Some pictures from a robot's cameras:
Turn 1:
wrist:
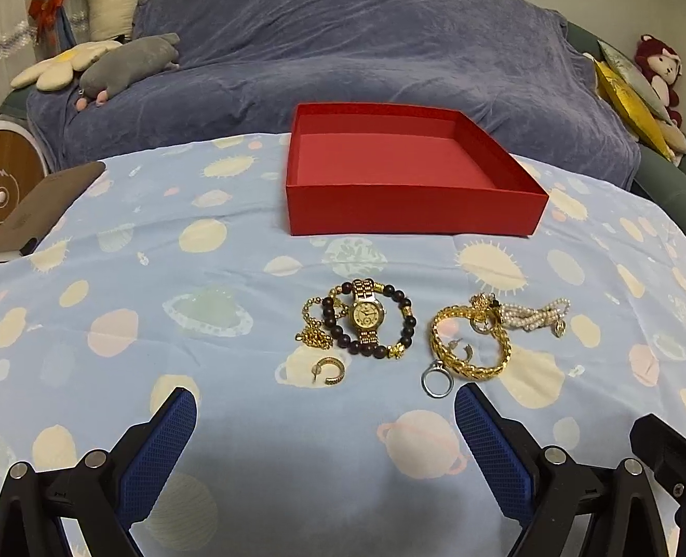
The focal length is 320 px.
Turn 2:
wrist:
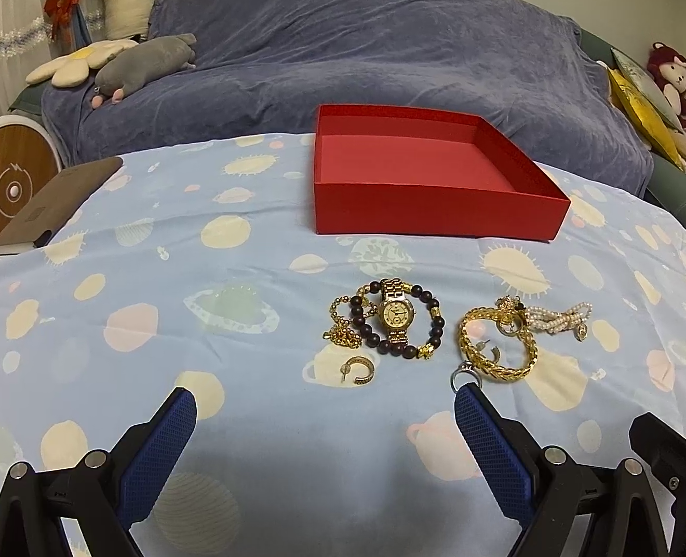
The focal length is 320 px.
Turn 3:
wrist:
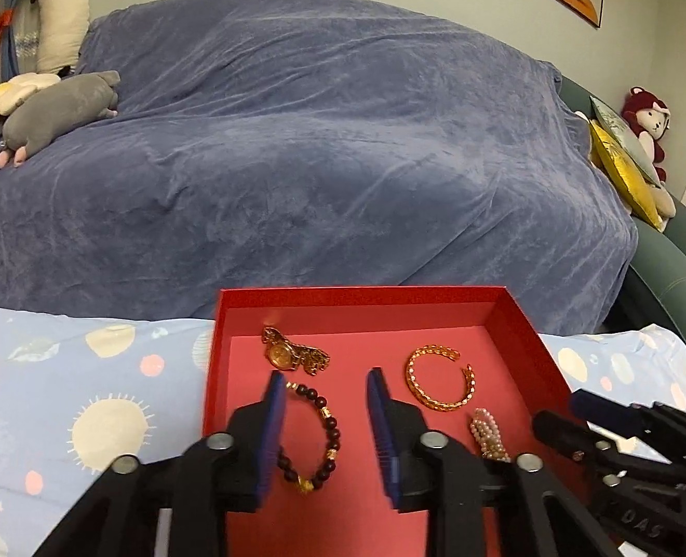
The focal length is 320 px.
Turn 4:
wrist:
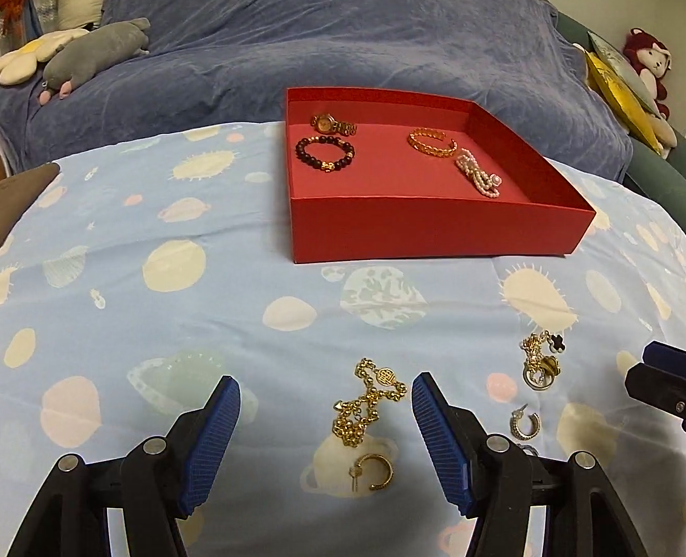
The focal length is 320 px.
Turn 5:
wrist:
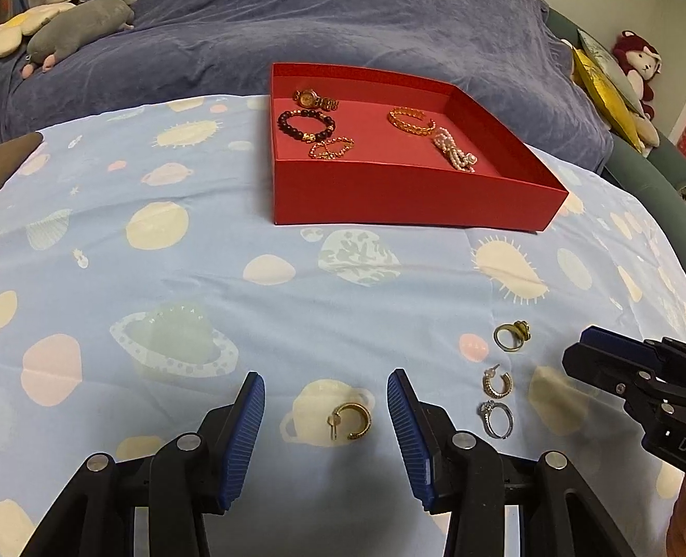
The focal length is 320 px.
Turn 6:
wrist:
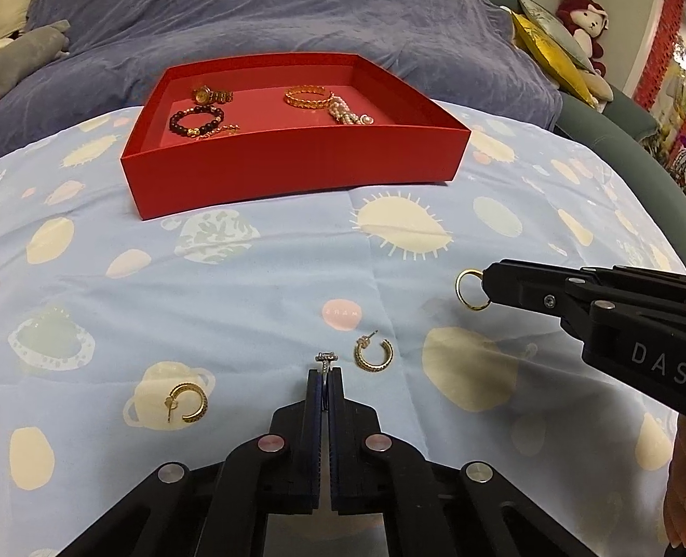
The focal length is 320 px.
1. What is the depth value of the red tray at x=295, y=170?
0.195 m.
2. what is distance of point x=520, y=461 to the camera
0.120 m.
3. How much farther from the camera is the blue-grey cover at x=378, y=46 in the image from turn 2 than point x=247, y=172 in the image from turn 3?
0.363 m.
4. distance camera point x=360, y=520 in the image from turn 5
0.107 m.
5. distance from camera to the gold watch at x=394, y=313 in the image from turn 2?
0.196 m.
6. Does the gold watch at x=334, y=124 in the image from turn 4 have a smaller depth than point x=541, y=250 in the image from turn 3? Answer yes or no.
Yes.
